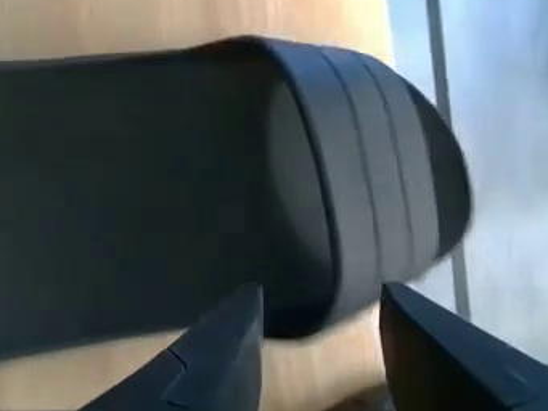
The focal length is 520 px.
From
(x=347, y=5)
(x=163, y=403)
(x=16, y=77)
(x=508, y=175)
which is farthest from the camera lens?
(x=508, y=175)

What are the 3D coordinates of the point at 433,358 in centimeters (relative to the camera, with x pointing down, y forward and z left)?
(2.3, 7.7, -2.4)

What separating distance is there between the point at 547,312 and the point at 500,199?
51.9 cm

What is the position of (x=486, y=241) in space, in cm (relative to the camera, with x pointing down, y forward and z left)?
(12.8, 179.7, -74.2)

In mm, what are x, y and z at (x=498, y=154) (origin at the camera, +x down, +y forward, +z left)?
(-181, 1853, -810)

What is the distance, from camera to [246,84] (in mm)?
200

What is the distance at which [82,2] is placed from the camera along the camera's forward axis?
17.9cm

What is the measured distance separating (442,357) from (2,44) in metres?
0.160

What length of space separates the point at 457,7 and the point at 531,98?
0.494m

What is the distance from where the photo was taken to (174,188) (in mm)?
194

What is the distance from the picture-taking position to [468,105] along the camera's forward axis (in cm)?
177.3

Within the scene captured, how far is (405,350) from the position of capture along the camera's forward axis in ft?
0.289

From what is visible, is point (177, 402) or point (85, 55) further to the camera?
point (85, 55)

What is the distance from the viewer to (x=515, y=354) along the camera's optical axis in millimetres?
72

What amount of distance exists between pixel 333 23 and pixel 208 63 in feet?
0.256

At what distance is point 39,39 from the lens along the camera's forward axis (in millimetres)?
170

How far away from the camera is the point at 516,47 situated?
1934 millimetres

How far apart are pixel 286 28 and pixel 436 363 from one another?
185 millimetres

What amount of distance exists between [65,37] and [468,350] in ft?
0.529

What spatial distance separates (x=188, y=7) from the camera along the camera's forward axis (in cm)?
20.2

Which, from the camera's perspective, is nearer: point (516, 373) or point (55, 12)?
point (516, 373)

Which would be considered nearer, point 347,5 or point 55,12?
point 55,12

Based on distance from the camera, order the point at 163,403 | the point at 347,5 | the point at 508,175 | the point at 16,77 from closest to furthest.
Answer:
the point at 163,403 < the point at 16,77 < the point at 347,5 < the point at 508,175
